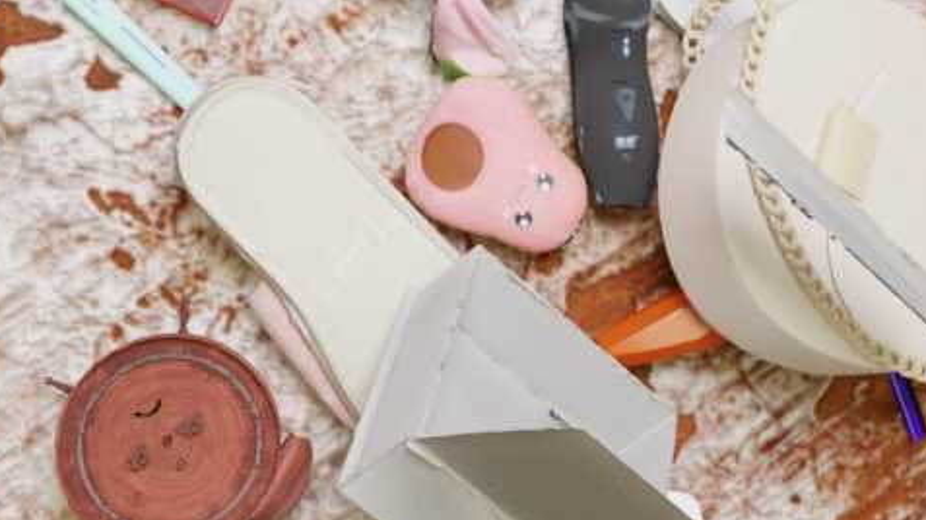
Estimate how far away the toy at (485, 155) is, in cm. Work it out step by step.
Endpoints: (416, 133), (588, 204)
Physical size ≈ 10.8 cm
Apparent size = sqrt((588 - 416)^2 + (204 - 133)^2) = 186 px
Focal length ≈ 1780 px
Distance from the camera = focal length * physical size / apparent size = 1780 * 10.8 / 186 = 103.4 cm
